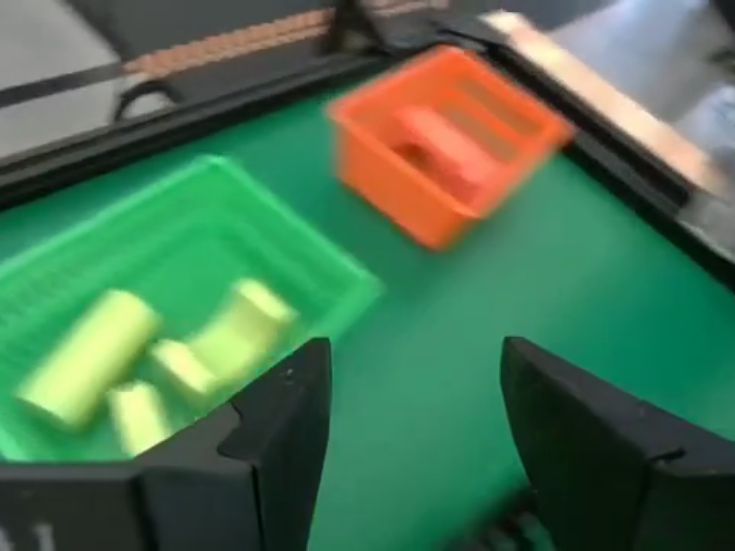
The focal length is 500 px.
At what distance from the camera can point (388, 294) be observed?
0.306 m

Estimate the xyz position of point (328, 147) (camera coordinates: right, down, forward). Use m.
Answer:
(-0.029, -0.094, 0.366)

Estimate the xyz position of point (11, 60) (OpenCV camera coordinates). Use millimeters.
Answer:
(-1096, -662, 1520)

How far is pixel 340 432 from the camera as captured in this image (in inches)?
9.85

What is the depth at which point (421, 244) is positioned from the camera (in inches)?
13.19

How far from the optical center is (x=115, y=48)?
1660 mm

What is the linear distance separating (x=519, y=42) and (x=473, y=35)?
61mm

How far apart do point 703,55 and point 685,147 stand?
3032 mm

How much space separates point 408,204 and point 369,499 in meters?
0.173

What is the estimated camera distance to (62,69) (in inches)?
61.13

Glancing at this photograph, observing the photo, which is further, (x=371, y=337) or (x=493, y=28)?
(x=493, y=28)

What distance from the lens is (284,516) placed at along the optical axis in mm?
70

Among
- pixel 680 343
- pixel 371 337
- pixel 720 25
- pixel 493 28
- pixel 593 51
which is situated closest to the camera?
pixel 371 337

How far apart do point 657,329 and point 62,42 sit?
6.356 ft

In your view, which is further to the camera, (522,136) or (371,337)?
(522,136)

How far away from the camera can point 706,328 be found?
356 mm

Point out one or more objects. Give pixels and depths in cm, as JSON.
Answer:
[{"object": "red block", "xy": [435, 141], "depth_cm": 35.6}]

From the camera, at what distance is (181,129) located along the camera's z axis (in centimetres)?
32.4
